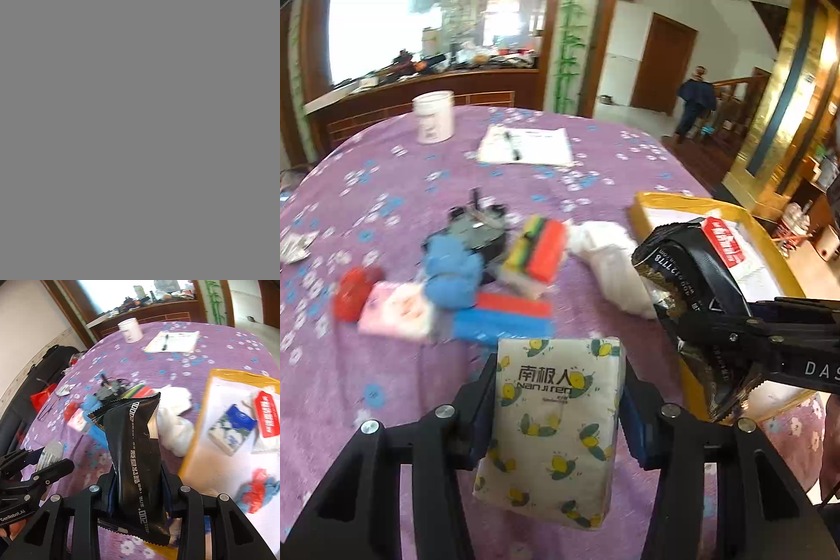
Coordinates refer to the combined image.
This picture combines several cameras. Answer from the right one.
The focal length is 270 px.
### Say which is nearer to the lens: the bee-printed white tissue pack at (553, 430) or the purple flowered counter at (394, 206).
The bee-printed white tissue pack

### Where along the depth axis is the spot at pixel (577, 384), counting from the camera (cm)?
~8.7 centimeters

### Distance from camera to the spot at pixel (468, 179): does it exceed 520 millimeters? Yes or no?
No

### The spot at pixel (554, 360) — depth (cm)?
~9.4 centimeters

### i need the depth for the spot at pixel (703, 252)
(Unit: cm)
~13.7 centimeters

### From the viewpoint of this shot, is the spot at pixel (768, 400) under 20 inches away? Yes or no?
Yes

